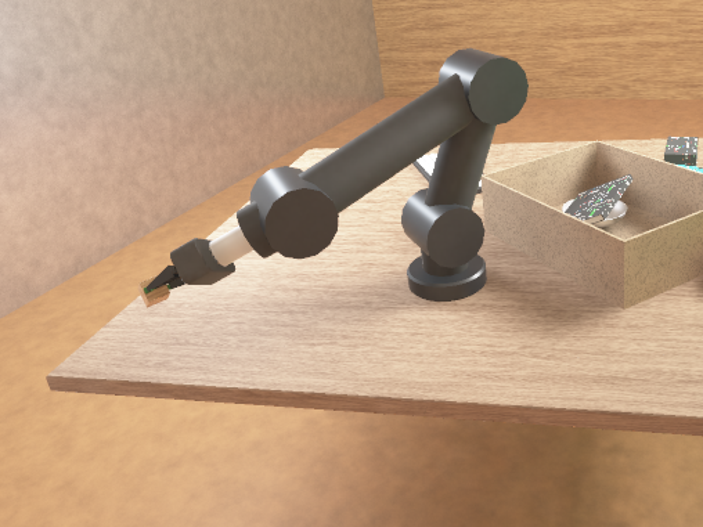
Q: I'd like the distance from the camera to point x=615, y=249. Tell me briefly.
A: 3.5 feet or so.
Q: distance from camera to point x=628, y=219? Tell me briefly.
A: Its depth is about 4.5 feet.
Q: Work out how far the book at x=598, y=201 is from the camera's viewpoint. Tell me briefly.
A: 4.2 feet.
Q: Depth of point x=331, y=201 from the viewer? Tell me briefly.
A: About 3.3 feet from the camera.
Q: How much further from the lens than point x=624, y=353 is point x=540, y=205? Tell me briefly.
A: by 0.7 feet
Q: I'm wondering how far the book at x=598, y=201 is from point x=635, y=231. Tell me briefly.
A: About 0.4 feet apart.
